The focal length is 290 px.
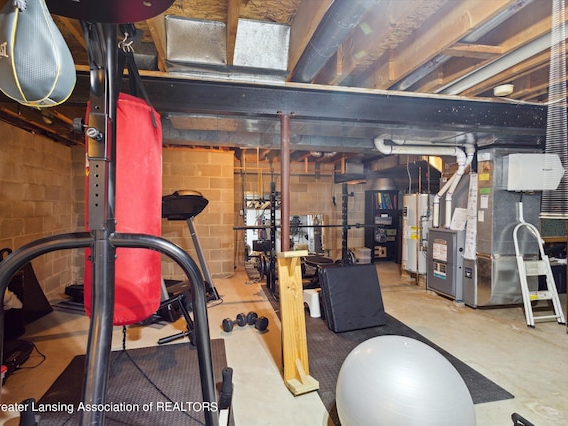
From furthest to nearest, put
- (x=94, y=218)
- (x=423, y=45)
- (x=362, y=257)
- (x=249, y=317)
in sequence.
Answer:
1. (x=362, y=257)
2. (x=249, y=317)
3. (x=423, y=45)
4. (x=94, y=218)

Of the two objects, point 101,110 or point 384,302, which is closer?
point 101,110

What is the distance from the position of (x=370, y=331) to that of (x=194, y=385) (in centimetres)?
184

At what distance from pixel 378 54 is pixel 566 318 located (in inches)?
135

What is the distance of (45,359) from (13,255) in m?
2.23

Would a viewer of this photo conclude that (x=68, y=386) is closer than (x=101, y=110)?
No

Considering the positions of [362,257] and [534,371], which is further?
[362,257]

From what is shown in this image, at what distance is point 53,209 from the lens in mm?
3939

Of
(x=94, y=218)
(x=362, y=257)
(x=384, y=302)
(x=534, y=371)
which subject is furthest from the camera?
(x=362, y=257)

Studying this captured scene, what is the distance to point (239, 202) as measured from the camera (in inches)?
249

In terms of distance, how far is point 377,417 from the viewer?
126 centimetres

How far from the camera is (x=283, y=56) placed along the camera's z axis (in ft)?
6.65

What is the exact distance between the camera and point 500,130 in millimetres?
2923

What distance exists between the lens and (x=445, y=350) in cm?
259

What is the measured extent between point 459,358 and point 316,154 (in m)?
3.98

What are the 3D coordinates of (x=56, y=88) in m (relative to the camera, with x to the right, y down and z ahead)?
(-0.68, -0.37, 0.83)

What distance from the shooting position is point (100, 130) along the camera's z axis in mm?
865

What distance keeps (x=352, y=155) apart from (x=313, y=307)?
3.41 m

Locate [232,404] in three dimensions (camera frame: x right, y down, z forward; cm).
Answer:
(-34, 125, 184)

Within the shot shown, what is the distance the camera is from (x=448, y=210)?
4.05m

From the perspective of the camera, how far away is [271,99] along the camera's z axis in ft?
7.40

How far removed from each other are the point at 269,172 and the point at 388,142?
3040 millimetres

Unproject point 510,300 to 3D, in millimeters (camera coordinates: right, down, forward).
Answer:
(2787, 1083, 3604)
